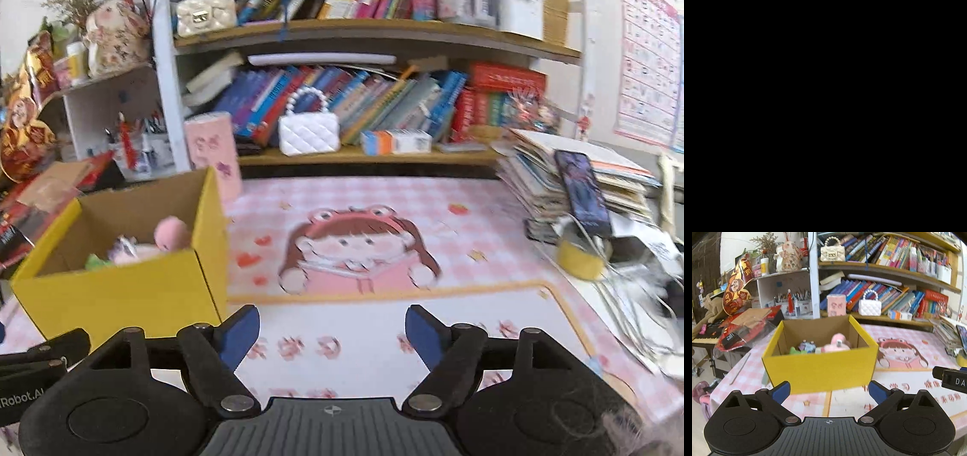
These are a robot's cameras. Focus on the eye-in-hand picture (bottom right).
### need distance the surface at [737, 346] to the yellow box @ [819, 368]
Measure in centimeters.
That's roughly 46.4 cm.

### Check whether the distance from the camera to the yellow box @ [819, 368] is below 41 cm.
Yes.

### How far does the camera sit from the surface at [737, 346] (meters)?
Close to 0.478 m.

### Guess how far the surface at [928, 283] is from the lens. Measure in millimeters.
Maybe 623 mm.

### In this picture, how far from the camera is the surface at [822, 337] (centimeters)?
About 45.5 cm from the camera.

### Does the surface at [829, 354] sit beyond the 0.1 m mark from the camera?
Yes.

